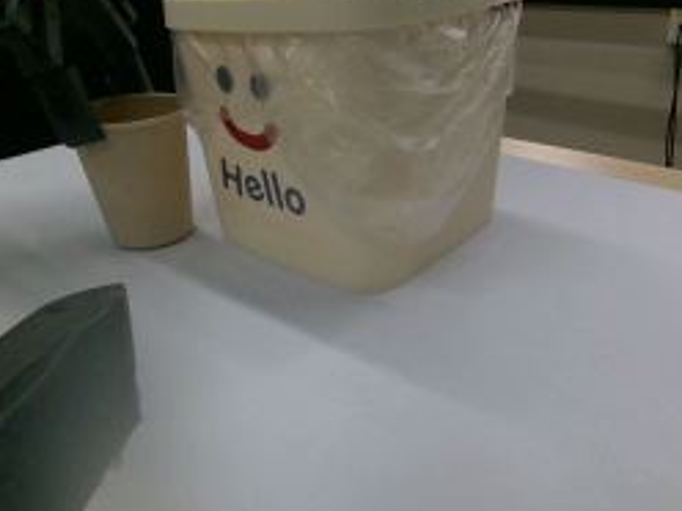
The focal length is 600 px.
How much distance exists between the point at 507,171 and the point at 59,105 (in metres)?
0.31

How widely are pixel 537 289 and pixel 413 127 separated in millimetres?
107

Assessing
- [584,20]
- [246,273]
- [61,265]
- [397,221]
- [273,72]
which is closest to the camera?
[273,72]

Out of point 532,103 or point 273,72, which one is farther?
point 532,103

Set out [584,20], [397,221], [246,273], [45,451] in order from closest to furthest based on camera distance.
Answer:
[45,451], [397,221], [246,273], [584,20]

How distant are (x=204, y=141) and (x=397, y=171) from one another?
4.91 inches

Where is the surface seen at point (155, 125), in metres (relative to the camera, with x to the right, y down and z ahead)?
(-0.102, -0.072, 0.336)

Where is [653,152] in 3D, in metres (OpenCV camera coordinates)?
(0.763, -0.252, 1.431)

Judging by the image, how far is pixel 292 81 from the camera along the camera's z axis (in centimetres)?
26.9

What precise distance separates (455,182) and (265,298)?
0.386 ft

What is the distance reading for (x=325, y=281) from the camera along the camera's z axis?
32.2 centimetres

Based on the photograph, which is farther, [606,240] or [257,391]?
[606,240]

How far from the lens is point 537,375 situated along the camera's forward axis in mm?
247

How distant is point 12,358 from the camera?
0.217ft

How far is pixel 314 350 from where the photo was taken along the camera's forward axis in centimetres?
27.3

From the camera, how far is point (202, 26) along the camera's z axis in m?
0.30

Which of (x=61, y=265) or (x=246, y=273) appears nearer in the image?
(x=246, y=273)

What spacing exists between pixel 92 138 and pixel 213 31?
0.09 m

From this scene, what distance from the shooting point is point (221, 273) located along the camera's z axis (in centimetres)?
34.3

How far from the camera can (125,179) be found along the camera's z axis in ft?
1.12

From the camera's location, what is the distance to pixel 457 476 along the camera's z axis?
0.20 metres

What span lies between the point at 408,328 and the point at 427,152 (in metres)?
0.09

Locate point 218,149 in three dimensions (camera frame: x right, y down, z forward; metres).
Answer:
(-0.068, -0.059, 0.337)
